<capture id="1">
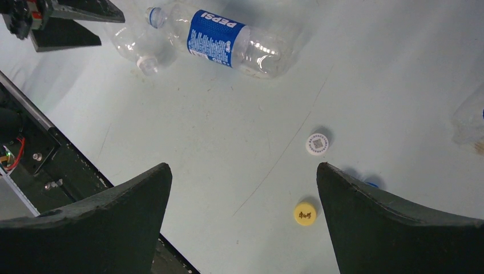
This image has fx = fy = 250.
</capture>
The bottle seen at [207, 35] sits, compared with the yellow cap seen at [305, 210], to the left in the photo.
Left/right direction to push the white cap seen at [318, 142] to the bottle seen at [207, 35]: left.
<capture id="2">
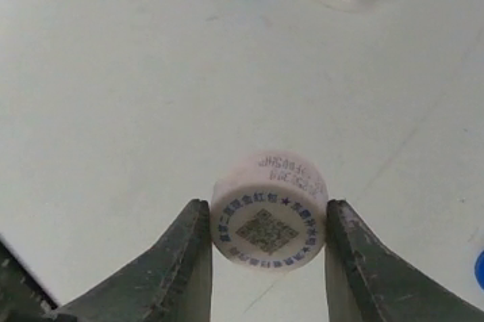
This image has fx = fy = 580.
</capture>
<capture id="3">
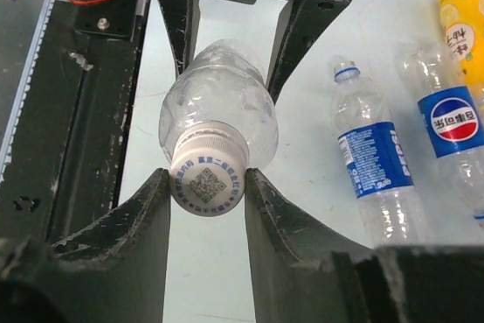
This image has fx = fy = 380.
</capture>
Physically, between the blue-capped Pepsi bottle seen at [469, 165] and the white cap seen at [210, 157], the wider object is the blue-capped Pepsi bottle.
